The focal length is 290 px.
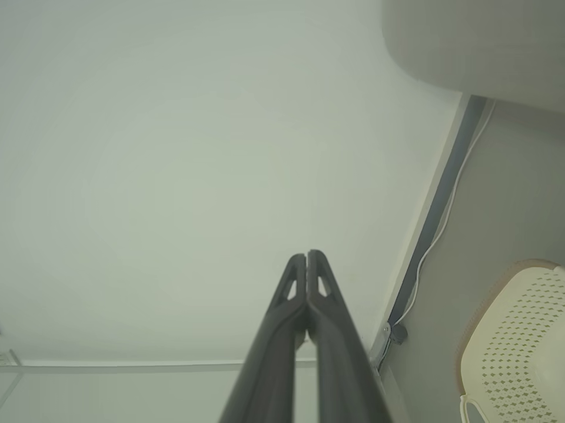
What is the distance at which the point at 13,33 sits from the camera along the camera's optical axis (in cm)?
55.7

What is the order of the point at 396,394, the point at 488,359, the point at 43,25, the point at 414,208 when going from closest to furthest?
the point at 488,359 → the point at 43,25 → the point at 414,208 → the point at 396,394

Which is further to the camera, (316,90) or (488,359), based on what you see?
(316,90)

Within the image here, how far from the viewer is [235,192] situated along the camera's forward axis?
728 mm

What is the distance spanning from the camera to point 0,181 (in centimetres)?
67.2

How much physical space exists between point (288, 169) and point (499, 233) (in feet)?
1.611

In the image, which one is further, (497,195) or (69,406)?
(69,406)

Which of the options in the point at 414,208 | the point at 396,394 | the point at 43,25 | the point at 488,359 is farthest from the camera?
the point at 396,394

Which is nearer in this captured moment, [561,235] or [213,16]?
[561,235]

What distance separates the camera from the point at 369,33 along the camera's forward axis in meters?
0.614

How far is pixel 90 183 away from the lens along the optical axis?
687mm

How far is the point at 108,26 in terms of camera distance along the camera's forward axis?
0.567 m

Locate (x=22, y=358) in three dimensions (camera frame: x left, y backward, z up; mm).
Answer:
(823, -906, -463)

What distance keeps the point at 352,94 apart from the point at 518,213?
1.400 feet

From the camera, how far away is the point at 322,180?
0.732m

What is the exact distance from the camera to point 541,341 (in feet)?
1.383

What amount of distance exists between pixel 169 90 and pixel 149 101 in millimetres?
48

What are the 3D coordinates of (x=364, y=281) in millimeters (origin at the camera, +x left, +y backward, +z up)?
(-249, -873, -219)

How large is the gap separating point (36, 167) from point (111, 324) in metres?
0.477

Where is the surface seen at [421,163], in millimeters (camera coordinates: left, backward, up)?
(-354, -734, 125)

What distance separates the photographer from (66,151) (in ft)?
2.147

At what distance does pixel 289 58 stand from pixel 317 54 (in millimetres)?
58

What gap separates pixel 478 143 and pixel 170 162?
2.377ft
